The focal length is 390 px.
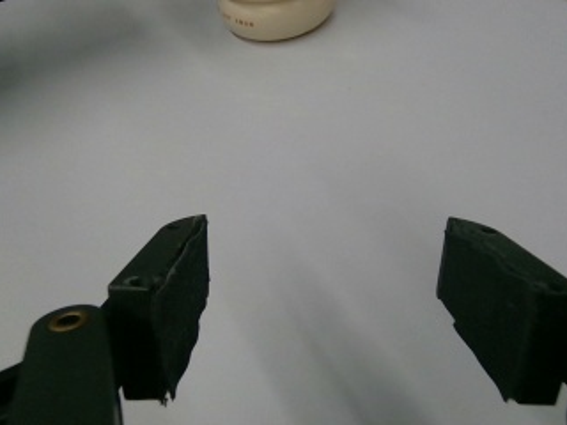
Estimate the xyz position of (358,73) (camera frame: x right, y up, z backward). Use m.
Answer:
(0.056, 0.103, -0.284)

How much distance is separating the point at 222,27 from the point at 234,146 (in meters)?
0.16

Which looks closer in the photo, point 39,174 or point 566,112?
point 566,112

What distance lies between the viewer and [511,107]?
24.0 centimetres

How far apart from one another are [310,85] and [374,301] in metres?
0.17

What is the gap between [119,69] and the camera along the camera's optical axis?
13.17 inches

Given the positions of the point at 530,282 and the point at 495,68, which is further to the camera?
the point at 495,68

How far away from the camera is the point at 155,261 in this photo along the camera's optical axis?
7.6cm

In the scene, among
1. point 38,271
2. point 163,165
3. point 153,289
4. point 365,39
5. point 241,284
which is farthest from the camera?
point 365,39

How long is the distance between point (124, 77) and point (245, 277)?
22.8cm

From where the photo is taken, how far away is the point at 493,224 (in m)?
0.19

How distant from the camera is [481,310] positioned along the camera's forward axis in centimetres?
8.1

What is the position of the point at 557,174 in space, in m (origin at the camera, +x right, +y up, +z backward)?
(0.148, 0.021, -0.205)

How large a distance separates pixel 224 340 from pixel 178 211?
86 mm

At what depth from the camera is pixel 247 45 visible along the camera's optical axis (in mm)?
329

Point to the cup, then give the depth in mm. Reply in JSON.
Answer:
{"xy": [275, 20], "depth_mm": 305}

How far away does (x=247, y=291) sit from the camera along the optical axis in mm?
191

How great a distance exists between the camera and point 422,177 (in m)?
0.22
